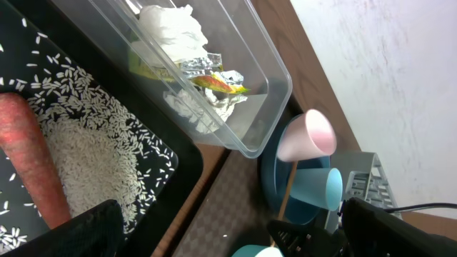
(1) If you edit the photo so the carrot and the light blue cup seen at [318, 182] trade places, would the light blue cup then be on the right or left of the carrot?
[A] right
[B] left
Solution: B
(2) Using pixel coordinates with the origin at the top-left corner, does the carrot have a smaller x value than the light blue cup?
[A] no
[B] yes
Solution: B
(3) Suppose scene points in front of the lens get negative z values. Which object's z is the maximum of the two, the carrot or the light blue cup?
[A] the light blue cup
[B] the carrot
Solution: B
